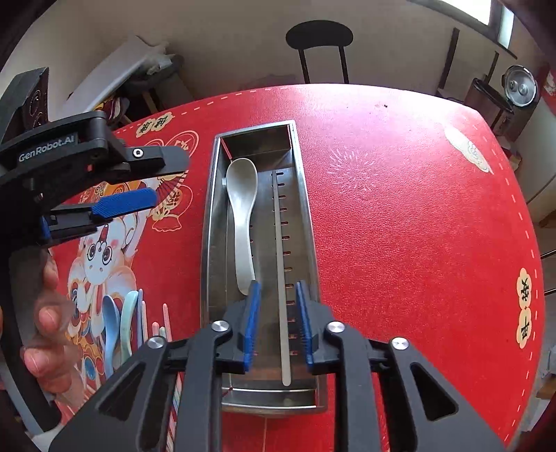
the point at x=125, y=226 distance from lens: 26.2 cm
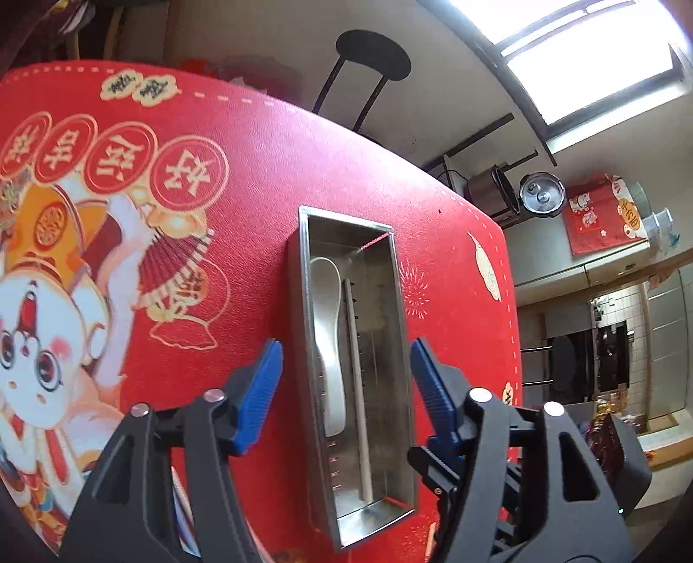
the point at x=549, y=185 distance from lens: 105.6 cm
